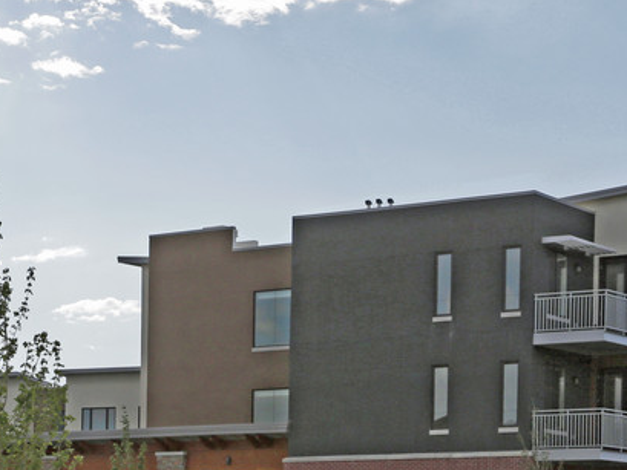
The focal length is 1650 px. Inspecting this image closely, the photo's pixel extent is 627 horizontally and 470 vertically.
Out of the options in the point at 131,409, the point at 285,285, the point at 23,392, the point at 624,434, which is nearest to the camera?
the point at 23,392

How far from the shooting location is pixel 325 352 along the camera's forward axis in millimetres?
50807

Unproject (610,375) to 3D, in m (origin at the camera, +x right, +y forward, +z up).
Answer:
(8.55, 48.61, -4.10)

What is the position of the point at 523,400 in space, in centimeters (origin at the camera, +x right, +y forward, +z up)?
(584, 4669, -464)

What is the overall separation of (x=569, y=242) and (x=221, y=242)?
14.5 metres

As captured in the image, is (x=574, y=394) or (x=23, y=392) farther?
(x=574, y=394)

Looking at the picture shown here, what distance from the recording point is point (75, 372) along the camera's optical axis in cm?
6990

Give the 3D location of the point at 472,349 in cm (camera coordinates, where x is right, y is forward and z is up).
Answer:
(454, 4783, -331)

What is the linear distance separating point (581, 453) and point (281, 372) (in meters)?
13.2

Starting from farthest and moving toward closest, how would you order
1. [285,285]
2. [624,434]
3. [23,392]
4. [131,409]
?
[131,409]
[285,285]
[624,434]
[23,392]

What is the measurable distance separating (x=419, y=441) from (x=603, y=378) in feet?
18.4

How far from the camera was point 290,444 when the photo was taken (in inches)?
2017

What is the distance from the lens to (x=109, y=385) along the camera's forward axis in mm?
69577

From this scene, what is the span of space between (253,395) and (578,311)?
13.4 meters

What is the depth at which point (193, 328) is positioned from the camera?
57.4 meters

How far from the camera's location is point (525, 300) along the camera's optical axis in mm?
47213

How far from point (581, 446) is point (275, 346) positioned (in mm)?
13065

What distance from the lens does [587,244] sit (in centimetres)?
4743

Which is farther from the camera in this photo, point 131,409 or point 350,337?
point 131,409

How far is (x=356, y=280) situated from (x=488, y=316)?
15.4ft

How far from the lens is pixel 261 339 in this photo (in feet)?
183

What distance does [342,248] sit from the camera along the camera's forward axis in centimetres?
5085

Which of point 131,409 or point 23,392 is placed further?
point 131,409
